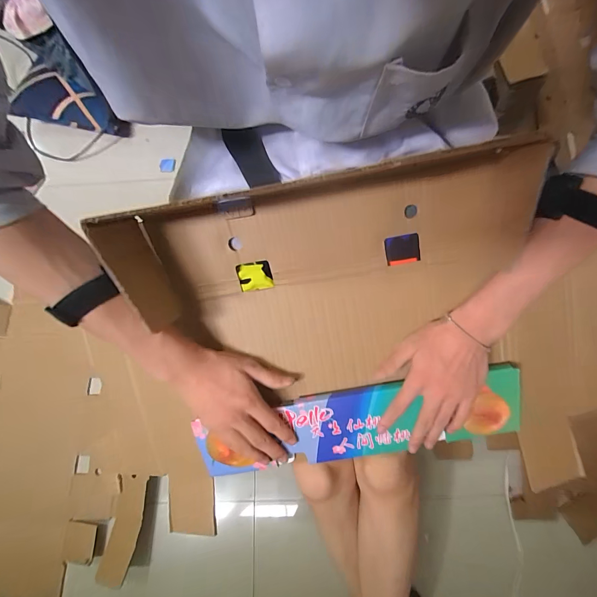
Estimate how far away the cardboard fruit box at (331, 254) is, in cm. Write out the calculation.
Edge pixels: (87, 237), (552, 144)
True size ~ 51.6 cm
Size in the image = sqrt((552 - 87)**2 + (237 - 144)**2) = 474 px
Focal length ~ 320 px
Distance from the camera = focal length * true size / size in the image = 320 * 51.6 / 474 = 34.8 cm
